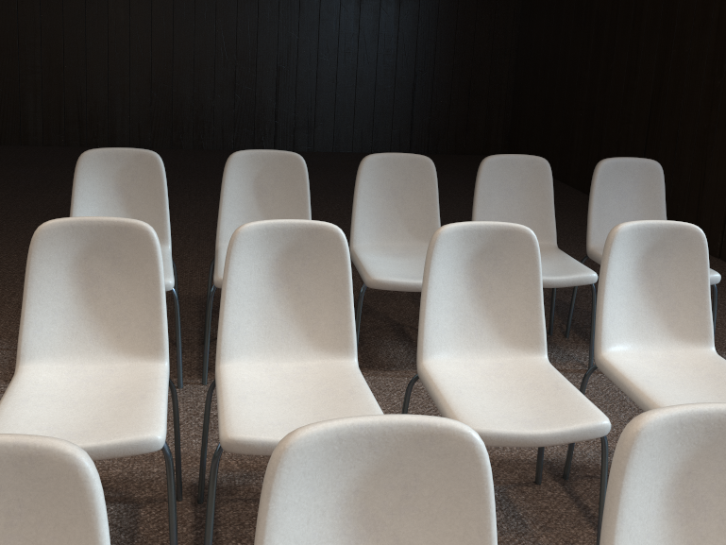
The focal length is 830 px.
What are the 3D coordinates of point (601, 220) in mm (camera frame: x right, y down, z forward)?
(1158, -255, 4041)

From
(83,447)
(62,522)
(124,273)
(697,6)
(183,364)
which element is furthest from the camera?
(697,6)

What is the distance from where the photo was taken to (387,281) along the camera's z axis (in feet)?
11.1

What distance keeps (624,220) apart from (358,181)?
53.6 inches

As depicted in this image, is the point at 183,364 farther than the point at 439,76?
No

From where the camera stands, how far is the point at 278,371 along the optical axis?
2.54 metres

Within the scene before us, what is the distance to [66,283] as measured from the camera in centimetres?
245

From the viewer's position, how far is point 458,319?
2682 mm

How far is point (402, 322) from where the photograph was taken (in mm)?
4242

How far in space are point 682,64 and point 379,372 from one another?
380 centimetres

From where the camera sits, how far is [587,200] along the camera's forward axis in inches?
286

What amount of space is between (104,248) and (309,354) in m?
0.70

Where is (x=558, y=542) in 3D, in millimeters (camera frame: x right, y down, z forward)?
(586, 804, 2616)

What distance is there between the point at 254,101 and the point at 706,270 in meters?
6.40

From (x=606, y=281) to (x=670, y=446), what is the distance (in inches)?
52.4

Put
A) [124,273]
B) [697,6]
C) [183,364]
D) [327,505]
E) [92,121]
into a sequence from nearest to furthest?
1. [327,505]
2. [124,273]
3. [183,364]
4. [697,6]
5. [92,121]

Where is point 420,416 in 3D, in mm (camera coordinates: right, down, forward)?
(93, 231, 1387)

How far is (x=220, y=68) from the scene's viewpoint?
8356 millimetres

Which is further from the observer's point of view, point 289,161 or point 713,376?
point 289,161

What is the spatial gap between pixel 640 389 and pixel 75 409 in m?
1.62

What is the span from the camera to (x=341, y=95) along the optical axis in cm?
870

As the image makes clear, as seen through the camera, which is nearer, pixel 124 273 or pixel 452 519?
pixel 452 519

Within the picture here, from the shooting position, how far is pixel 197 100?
8411 millimetres
